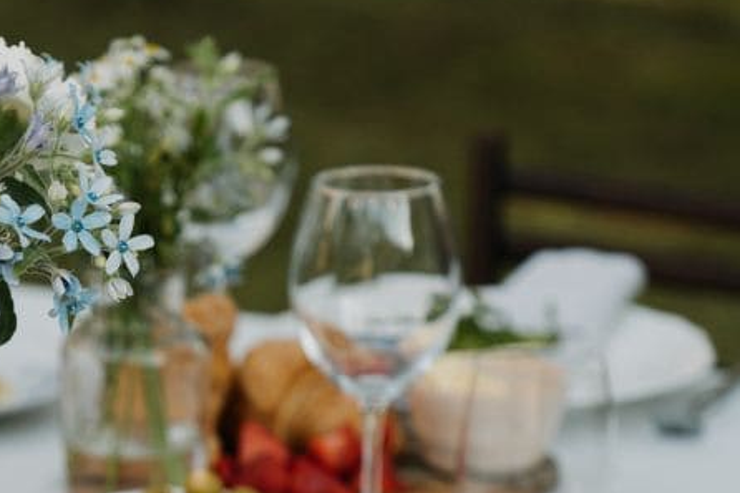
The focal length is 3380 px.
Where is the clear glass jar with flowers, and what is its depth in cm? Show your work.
Location: (191, 236)
Endpoints: (111, 488), (208, 40)
Size in pixels = sqrt((208 - 111)^2 + (488 - 40)^2) = 458 px
Real size ≈ 24.4 cm
Depth = focal length * real size / size in pixels = 3380 * 24.4 / 458 = 180.1 cm
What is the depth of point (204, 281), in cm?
192.4
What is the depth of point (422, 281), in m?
1.655
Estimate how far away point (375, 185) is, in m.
1.678
